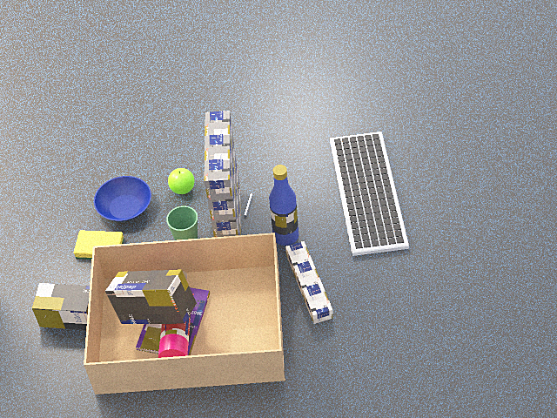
Q1. How far away from the viewer does the cup at (x=183, y=223) sit?
(a) 1.15m (b) 2.50m (c) 5.47m
A1. (b)

Q2. In this picture, how far from the camera is the box at (x=62, y=306)?
(a) 1.18m (b) 4.62m (c) 9.17m (d) 2.33m
A2. (d)

Q3. How far from the cup at (x=183, y=223) is the bowl at (x=122, y=198)?
(a) 0.19m (b) 0.30m
A3. (a)

Q4. How far is the surface at (x=56, y=117) to the box at (x=62, y=306)?
(a) 1.17m (b) 0.65m (c) 3.75m (d) 2.09m
A4. (b)

Q5. Estimate the true distance between the surface at (x=126, y=200) and the surface at (x=396, y=229).
(a) 1.32m (b) 0.65m (c) 0.32m (d) 0.16m
A5. (b)

